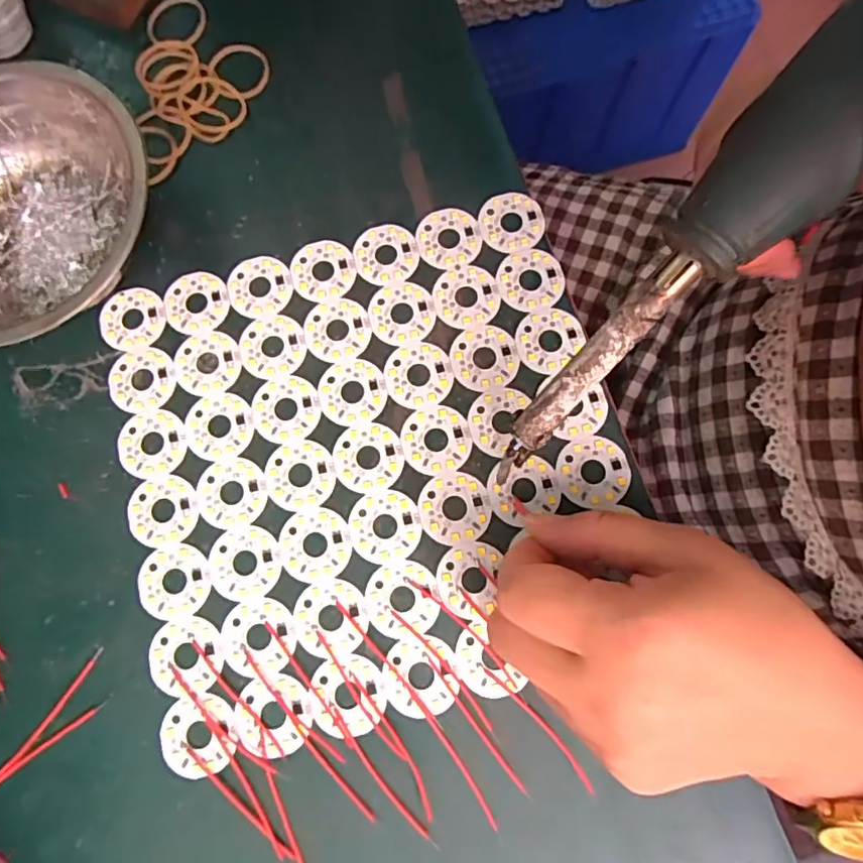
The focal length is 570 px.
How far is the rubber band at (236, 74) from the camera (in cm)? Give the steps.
Opposite edges: (215, 51), (266, 89)
Actual span ≈ 3.3 cm
Span in pixels = √((266 − 215)² + (89 − 51)²) = 64 px
Depth = focal length × actual span ÷ span in pixels = 570 × 3.3 ÷ 64 = 29.4 cm
